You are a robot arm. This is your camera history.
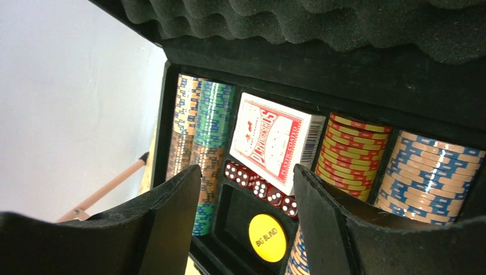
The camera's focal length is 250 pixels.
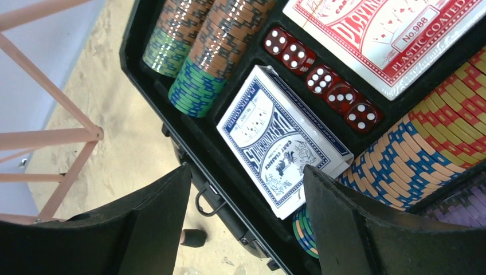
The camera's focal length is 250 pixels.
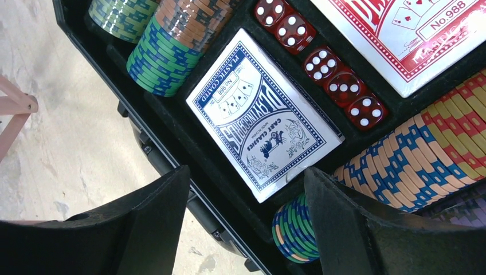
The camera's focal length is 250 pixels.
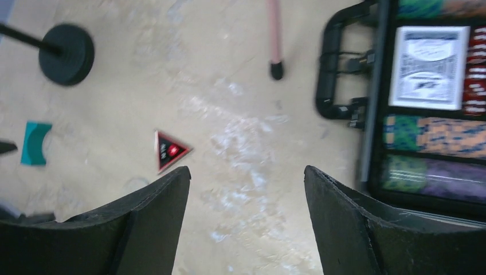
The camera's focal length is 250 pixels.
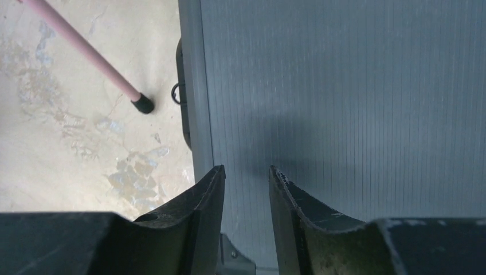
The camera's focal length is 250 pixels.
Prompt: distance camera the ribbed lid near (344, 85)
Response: 6.4 inches

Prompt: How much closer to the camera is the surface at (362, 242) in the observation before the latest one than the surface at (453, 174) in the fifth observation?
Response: 3.4 inches

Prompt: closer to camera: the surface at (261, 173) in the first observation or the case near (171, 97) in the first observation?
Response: the surface at (261, 173) in the first observation

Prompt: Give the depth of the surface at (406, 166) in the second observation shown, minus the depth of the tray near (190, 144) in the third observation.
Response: -1.7 inches

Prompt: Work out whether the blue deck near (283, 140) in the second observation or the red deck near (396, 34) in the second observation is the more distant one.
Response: the blue deck

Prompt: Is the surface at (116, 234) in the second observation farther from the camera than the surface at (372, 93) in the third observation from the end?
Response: no

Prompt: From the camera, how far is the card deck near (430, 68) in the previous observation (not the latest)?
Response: 10.6 inches

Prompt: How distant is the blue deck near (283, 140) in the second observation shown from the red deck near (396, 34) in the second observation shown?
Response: 3.4 inches

